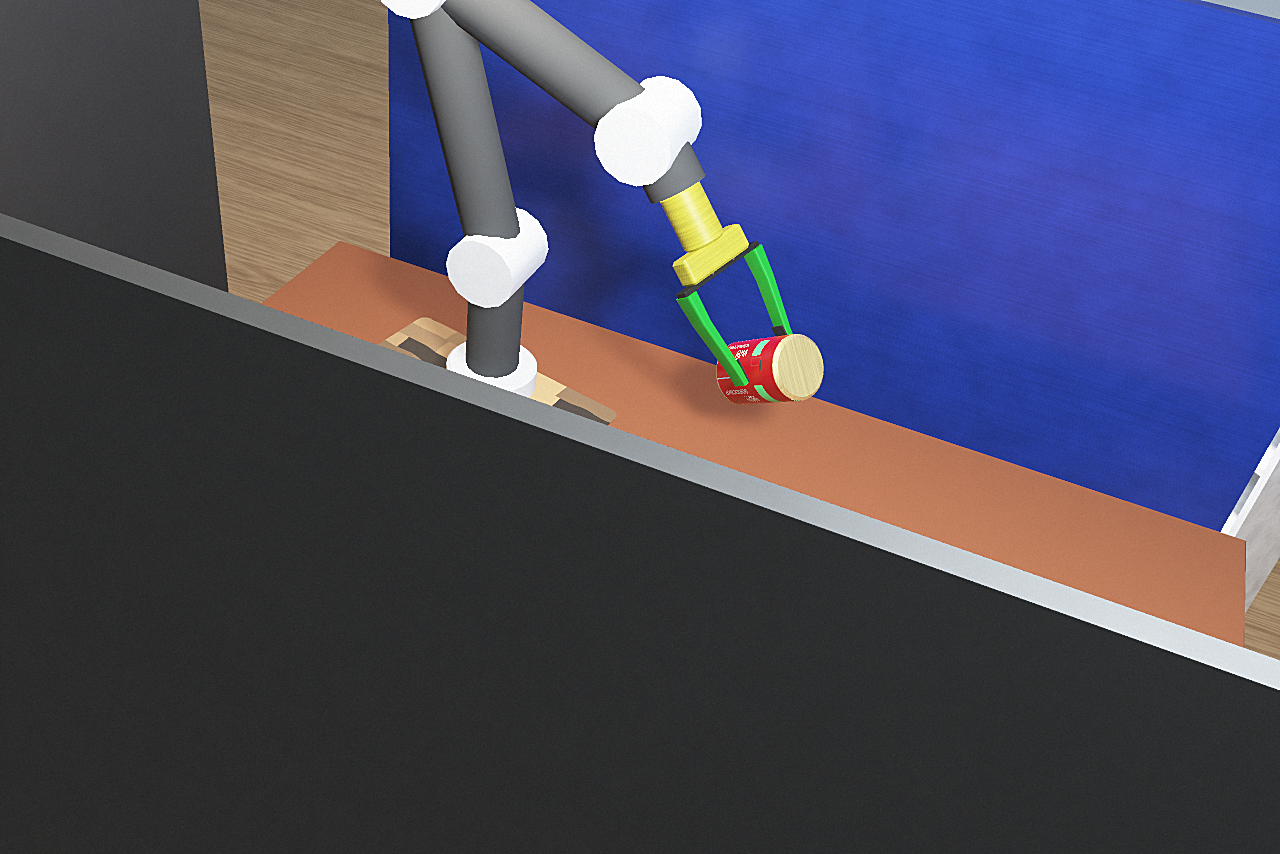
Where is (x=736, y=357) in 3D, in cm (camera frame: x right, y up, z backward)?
(11.0, 7.9, -142.8)

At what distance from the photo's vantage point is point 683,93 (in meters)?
1.346

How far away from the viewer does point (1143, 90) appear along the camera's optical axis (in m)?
1.453

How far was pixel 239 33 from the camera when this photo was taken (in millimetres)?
4495

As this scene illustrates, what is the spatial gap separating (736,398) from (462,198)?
0.386 m

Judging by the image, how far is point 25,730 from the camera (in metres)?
1.099

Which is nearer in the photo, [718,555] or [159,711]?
[718,555]

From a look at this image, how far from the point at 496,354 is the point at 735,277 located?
0.425m

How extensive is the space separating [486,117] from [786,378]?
1.431 ft

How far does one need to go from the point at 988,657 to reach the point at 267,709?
0.544m

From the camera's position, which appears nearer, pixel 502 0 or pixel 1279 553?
pixel 502 0

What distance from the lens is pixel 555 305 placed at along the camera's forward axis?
1954 millimetres

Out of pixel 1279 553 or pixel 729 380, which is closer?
pixel 729 380

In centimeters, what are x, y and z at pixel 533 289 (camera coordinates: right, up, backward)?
(-16.5, 21.3, -195.3)

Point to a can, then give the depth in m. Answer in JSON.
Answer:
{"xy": [774, 370], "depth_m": 1.370}

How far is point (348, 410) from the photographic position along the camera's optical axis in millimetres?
712

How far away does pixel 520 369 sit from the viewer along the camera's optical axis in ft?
5.199

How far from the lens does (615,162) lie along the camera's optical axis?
133.3 cm
